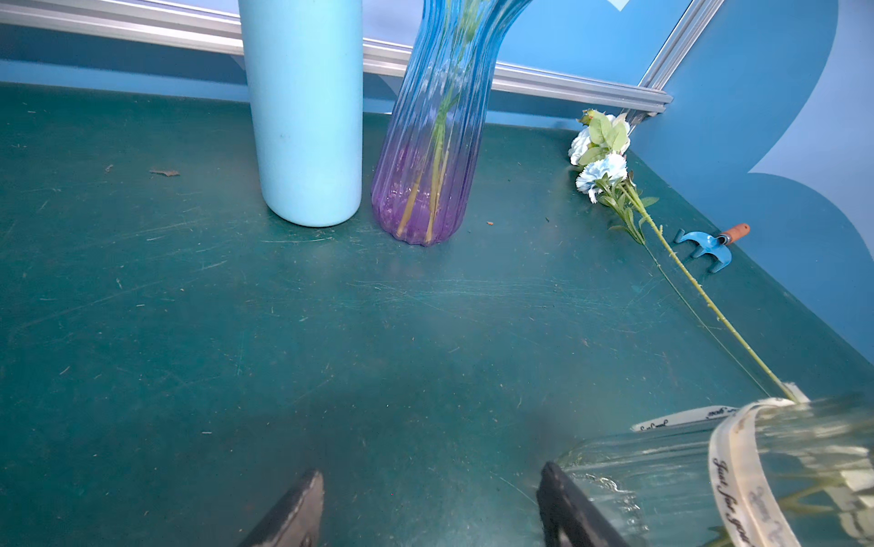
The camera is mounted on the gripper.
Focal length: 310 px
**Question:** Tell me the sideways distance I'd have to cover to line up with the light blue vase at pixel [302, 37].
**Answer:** Left by 0.082 m

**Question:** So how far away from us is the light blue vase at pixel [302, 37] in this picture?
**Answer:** Around 0.192 m

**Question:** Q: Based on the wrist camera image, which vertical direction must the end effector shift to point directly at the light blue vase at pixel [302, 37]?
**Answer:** Up

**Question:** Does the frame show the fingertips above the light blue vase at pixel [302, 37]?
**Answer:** No

